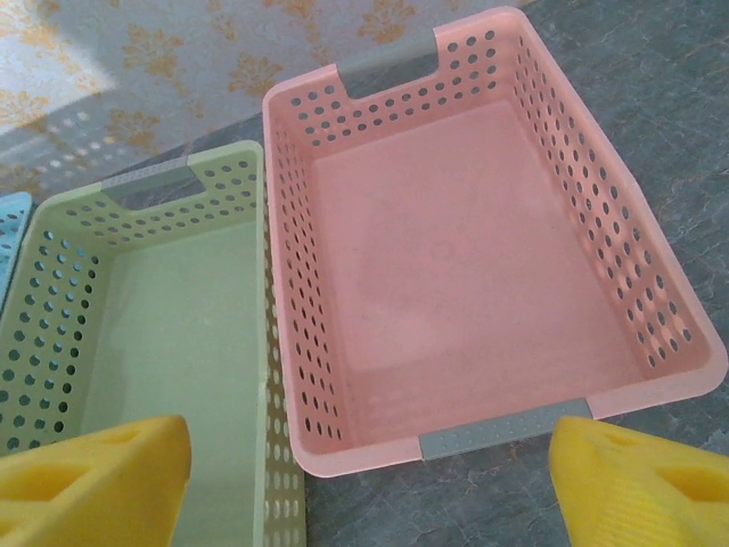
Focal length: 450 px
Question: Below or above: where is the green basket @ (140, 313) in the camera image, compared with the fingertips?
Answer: Above.

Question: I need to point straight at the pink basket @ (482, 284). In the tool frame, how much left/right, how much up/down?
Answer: 82 mm right; 79 mm down.

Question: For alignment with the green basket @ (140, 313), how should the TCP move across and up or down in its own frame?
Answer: 203 mm left; 134 mm down.

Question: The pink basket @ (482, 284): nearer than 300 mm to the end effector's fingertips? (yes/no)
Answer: Yes.

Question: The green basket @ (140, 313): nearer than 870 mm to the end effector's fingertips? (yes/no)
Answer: Yes.

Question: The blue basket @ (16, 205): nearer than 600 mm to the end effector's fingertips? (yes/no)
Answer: Yes.

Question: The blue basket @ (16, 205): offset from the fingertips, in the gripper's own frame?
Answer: 317 mm left; 49 mm down; 312 mm forward.

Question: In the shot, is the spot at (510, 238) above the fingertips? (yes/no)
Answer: Yes.

